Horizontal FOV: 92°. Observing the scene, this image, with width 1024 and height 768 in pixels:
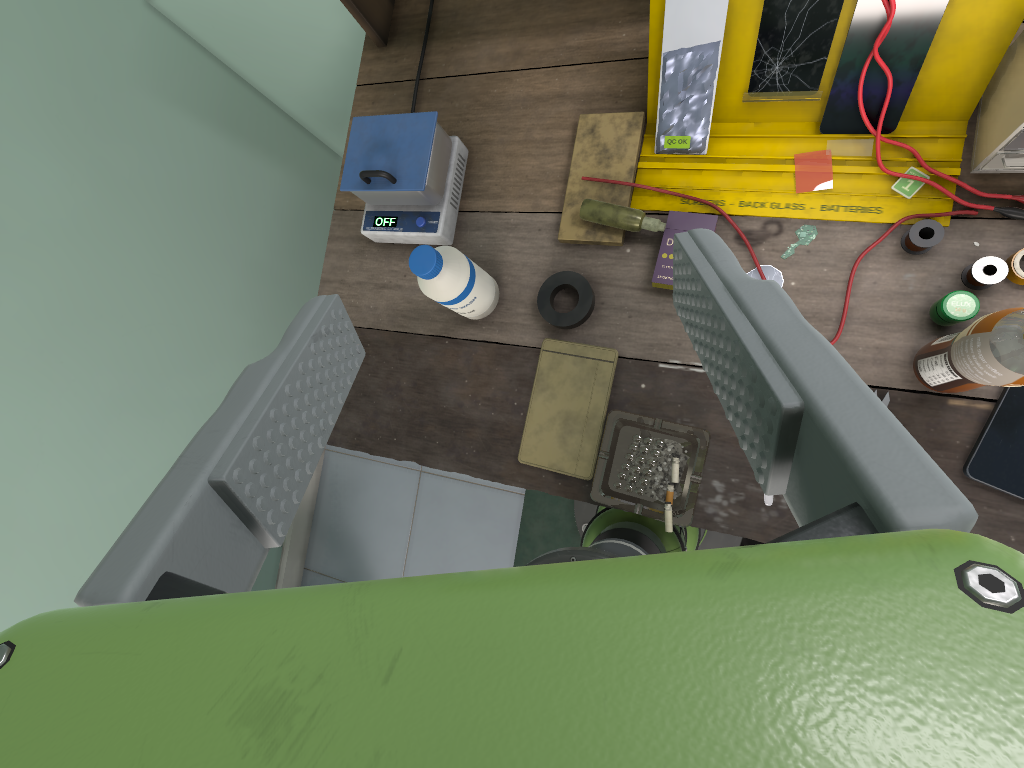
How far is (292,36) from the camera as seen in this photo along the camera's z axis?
41.29 inches

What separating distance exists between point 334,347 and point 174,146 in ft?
4.295

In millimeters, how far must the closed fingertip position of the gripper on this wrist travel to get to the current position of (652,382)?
482

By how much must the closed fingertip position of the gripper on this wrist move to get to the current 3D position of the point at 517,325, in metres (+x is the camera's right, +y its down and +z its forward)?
(0.009, -0.053, 0.516)

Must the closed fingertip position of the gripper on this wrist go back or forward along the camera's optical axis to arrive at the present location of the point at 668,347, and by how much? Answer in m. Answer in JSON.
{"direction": "forward", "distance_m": 0.447}

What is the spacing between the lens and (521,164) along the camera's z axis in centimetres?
68.2

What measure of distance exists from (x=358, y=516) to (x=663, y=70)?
4.830 feet

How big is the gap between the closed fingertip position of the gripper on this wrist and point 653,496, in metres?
0.486

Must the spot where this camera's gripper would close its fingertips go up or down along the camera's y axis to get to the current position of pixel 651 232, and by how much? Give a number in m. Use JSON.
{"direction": "up", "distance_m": 0.163}

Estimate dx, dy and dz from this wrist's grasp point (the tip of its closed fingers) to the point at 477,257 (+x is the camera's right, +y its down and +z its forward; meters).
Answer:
(-0.047, -0.152, 0.547)

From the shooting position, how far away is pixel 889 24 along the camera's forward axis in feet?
1.492

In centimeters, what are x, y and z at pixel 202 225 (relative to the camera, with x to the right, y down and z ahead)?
(-74.7, -38.2, 118.7)

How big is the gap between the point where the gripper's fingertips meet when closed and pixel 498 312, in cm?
53.3

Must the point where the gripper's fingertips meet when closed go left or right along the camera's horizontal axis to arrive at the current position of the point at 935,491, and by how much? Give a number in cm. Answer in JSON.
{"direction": "right", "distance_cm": 5.2}

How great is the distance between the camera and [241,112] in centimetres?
124.1

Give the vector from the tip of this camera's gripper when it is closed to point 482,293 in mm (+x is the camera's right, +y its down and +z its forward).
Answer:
(-35, -89, 477)

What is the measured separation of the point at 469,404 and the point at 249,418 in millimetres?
572

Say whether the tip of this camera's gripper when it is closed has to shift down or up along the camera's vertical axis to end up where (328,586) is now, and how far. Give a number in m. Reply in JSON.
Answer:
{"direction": "down", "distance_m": 0.048}

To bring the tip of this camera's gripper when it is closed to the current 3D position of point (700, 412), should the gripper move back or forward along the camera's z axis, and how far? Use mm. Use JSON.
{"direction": "forward", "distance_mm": 428}

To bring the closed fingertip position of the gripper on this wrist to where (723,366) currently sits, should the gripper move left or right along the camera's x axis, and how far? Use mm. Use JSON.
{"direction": "right", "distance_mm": 45}
